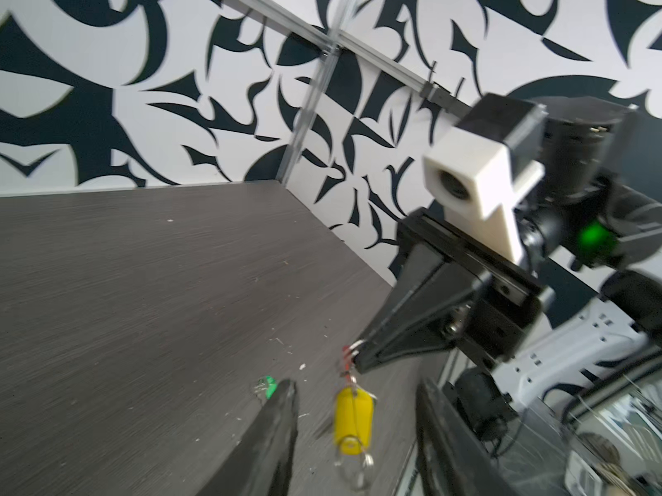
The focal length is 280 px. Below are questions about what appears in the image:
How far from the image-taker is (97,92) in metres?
0.512

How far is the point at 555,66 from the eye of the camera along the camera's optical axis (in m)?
0.521

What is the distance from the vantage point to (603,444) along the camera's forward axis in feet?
1.971

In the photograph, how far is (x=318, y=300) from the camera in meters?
0.611

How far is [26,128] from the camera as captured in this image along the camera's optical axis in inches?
18.93

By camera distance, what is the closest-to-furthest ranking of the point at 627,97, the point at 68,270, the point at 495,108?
the point at 495,108 → the point at 68,270 → the point at 627,97

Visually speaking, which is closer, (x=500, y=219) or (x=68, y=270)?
(x=500, y=219)

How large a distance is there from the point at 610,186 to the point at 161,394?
19.64 inches

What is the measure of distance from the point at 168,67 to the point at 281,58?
0.281 m

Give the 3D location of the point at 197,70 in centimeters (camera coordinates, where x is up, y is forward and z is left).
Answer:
(35.3, 60.0, 28.0)

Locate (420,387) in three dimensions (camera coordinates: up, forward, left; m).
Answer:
(-0.042, 0.090, -0.030)

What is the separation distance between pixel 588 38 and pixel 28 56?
0.951 m

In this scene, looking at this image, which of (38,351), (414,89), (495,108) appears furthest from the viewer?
(414,89)

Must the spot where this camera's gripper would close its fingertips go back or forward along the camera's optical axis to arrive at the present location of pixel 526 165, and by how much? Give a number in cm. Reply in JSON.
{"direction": "forward", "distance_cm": 2.5}

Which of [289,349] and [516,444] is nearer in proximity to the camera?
[289,349]

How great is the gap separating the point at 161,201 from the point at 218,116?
23.6 centimetres

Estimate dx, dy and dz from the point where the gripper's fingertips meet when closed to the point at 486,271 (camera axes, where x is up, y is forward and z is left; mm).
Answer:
(35, 58, -82)

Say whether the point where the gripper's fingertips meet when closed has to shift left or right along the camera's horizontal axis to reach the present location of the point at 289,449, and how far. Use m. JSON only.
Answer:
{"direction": "left", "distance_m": 0.020}

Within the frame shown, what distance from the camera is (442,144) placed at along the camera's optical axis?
12.1 centimetres

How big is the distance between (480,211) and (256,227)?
64.2cm

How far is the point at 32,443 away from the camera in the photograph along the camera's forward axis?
0.303m

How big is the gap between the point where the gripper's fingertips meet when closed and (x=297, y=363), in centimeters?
41.1

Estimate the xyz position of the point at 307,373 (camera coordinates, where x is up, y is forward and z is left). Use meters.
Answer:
(-0.195, 0.474, 0.037)

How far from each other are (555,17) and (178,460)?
0.920m

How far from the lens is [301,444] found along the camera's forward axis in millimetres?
394

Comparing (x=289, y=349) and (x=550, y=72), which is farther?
(x=550, y=72)

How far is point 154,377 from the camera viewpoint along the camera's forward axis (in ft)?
1.259
